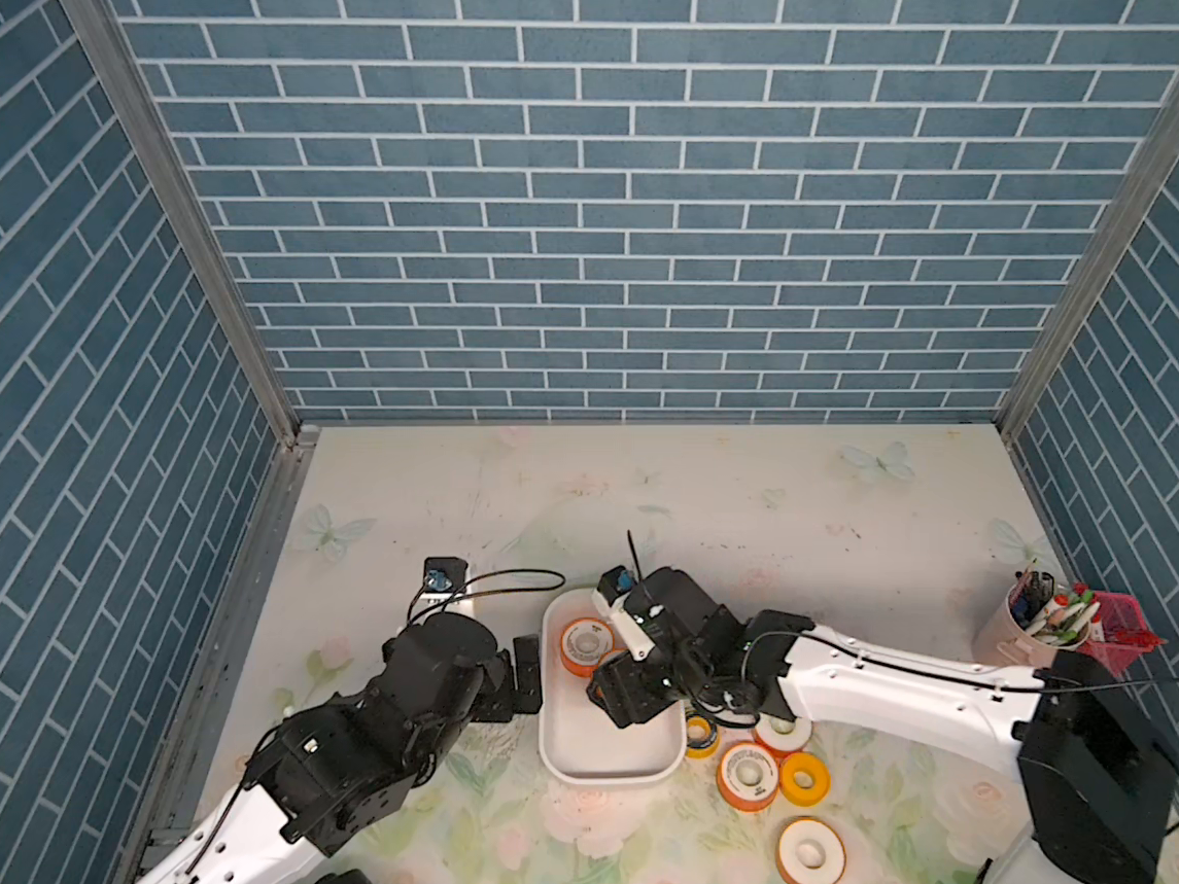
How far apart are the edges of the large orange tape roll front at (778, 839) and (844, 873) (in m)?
0.074
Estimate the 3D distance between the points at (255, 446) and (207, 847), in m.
0.863
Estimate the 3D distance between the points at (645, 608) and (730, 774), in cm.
30.9
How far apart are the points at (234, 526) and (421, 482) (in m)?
0.276
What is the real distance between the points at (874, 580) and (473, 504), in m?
0.591
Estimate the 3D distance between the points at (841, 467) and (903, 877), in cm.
59.4
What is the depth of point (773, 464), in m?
1.188
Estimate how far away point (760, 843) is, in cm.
83.1
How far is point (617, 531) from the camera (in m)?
1.102
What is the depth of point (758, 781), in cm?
85.7
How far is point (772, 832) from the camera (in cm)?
83.7
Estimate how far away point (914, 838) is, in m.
0.837
